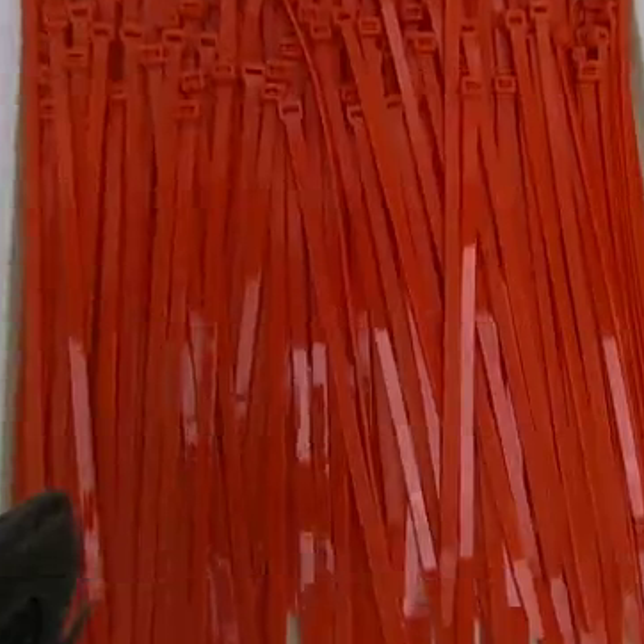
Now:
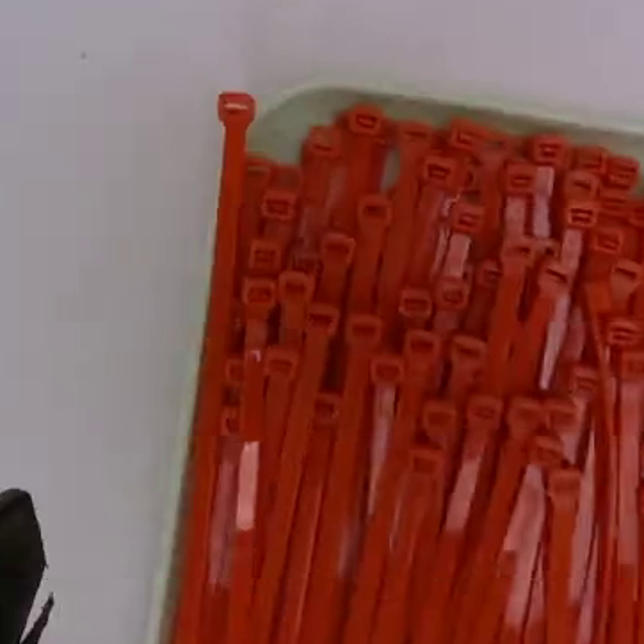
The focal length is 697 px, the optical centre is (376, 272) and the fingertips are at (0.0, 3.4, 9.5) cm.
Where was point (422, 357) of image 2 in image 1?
[175, 46]
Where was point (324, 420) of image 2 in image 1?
[115, 96]
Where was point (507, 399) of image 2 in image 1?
[238, 62]
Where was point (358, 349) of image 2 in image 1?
[130, 47]
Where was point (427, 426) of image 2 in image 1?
[185, 87]
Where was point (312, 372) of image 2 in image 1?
[100, 65]
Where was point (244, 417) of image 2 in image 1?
[55, 98]
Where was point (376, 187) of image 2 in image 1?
out of view
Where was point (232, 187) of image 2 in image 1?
out of view
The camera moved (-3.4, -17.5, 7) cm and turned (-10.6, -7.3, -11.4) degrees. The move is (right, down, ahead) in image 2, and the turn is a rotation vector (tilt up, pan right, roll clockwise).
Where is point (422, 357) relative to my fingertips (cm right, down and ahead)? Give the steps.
Same point in image 1: (175, 46)
Lens distortion: small
Without the rotation = (175, 46) rotated by (10.6, 7.3, 11.4) degrees = (319, -129)
Disparity in y = -129 − 357 = -486 px
Pixels from centre = -129 − 272 = -401 px
Depth = (focal length × move down − pixels from centre × move ahead) / disparity = (697 × (-17.5) − (-401) × 7) / (-486) = (-12197.5 − (-2807)) / (-486) = -9390.5 / (-486) = 19.3 cm
Right of the camera = (x − centre x) × depth / focal length = (422 − 376) × 19.3 / 697 = 1.3 cm
Down from the camera = (y − centre y) × depth / focal length = (357 − 272) × 19.3 / 697 = 2.4 cm
From the fingertips = (right, down, depth) − fingertips = (1.3, 2.4, 19.3) − (0.0, 3.4, 9.5) = (1.3, -1.0, 9.8) cm
Between the fingers? no
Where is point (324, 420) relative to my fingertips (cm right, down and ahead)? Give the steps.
Same point in image 1: (115, 96)
Lens distortion: small
Without the rotation = (115, 96) rotated by (10.6, 7.3, 11.4) degrees = (251, -82)
Disparity in y = -82 − 420 = -502 px
Pixels from centre = -82 − 272 = -354 px
Depth = (focal length × move down − pixels from centre × move ahead) / disparity = (697 × (-17.5) − (-354) × 7) / (-502) = (-12197.5 − (-2478)) / (-502) = -9719.5 / (-502) = 19.4 cm
Right of the camera = (x − centre x) × depth / focal length = (324 − 376) × 19.4 / 697 = -1.4 cm
Down from the camera = (y − centre y) × depth / focal length = (420 − 272) × 19.4 / 697 = 4.1 cm
From the fingertips = (right, down, depth) − fingertips = (-1.4, 4.1, 19.4) − (0.0, 3.4, 9.5) = (-1.4, 0.7, 9.9) cm
Between the fingers? no
